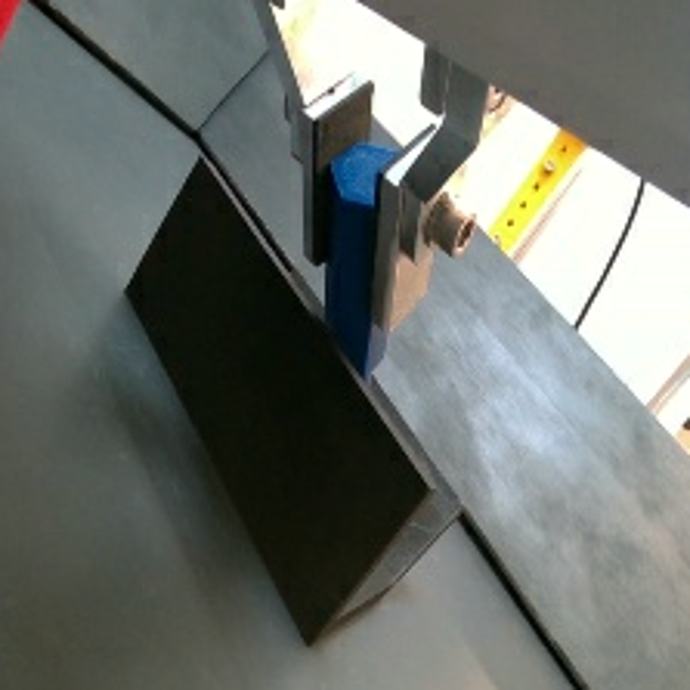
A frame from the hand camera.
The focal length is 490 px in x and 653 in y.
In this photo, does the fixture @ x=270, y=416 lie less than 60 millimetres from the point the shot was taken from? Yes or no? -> No
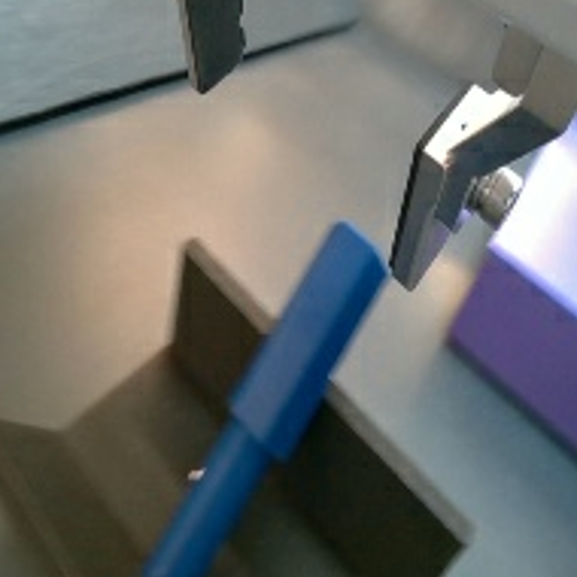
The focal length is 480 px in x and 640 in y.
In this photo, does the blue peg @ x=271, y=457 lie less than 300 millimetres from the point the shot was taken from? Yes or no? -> Yes
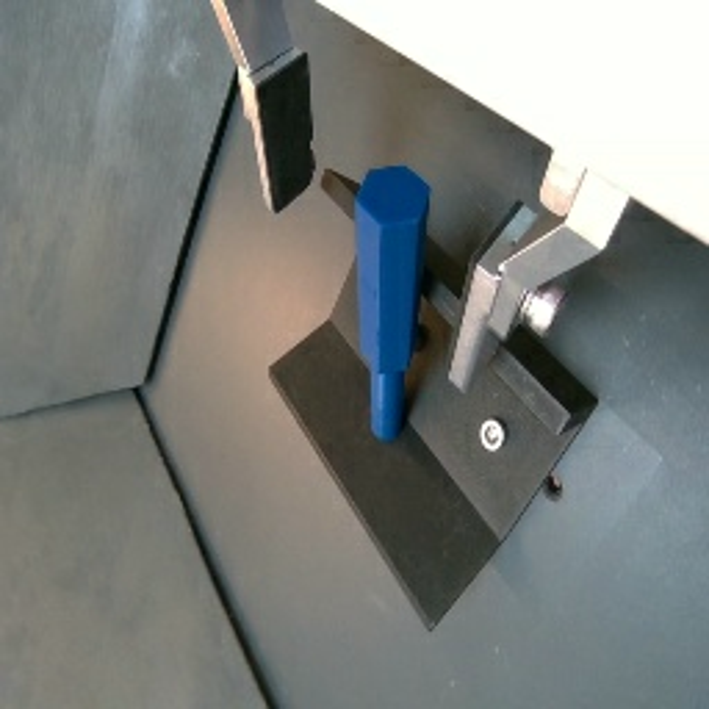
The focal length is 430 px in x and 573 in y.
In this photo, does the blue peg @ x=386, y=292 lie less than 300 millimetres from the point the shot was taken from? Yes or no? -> Yes
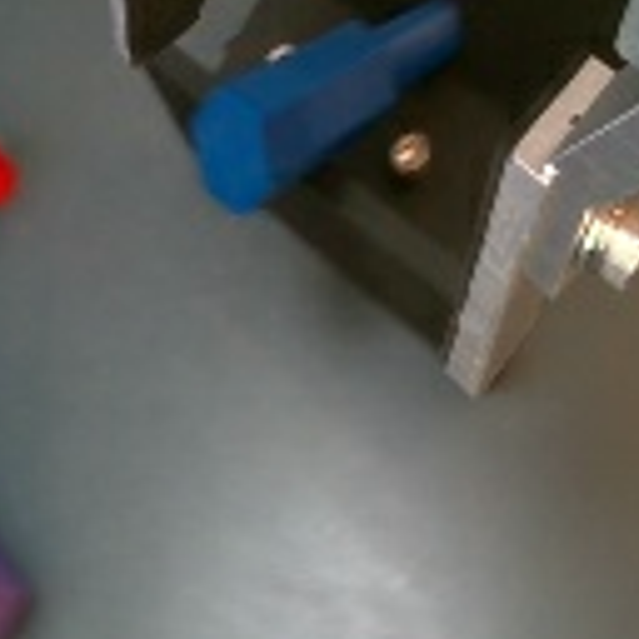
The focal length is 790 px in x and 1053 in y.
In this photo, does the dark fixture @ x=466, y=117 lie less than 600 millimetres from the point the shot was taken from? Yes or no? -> Yes
